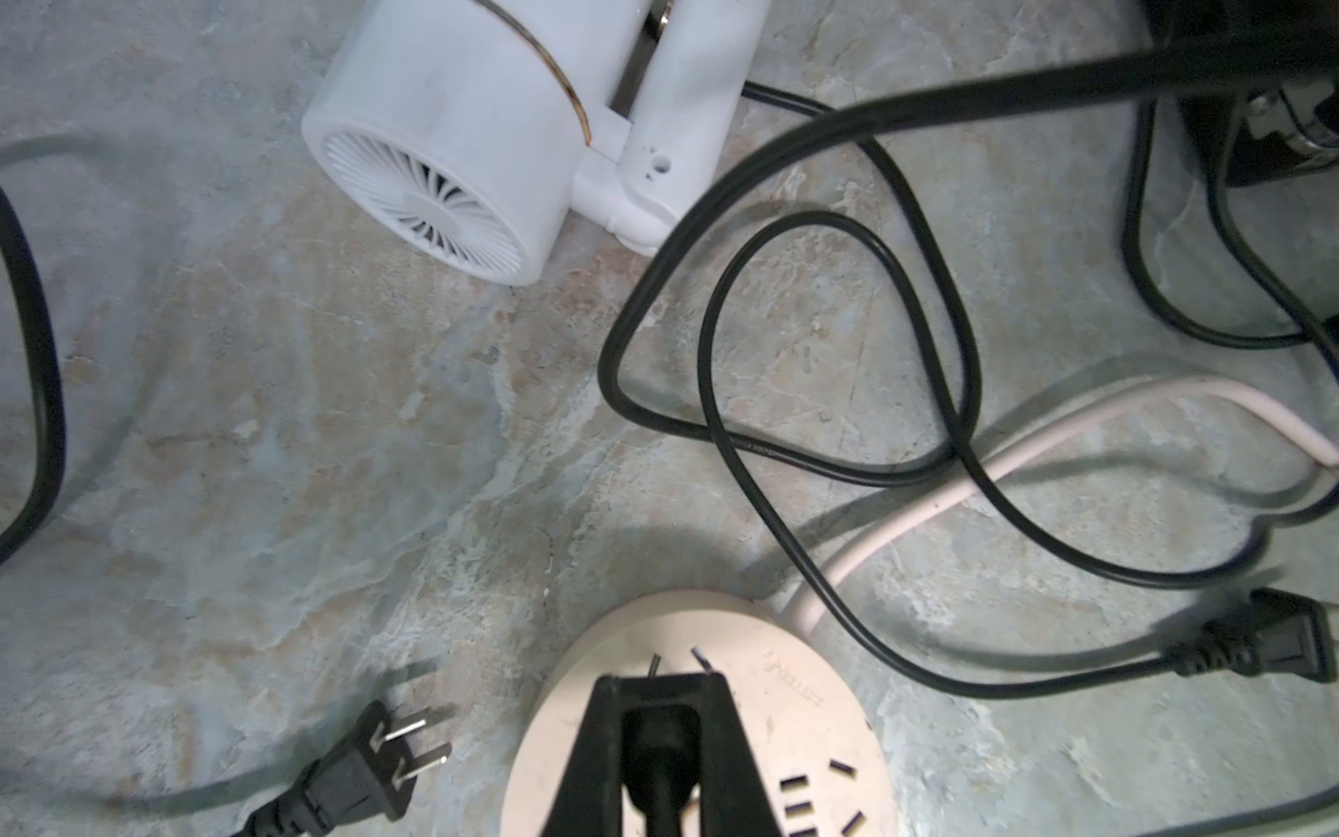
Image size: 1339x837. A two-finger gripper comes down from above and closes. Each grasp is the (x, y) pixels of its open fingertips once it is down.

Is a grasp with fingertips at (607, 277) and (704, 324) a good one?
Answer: Yes

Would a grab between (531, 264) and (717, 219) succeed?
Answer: No

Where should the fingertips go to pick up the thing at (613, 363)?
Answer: [[595, 241], [711, 354]]

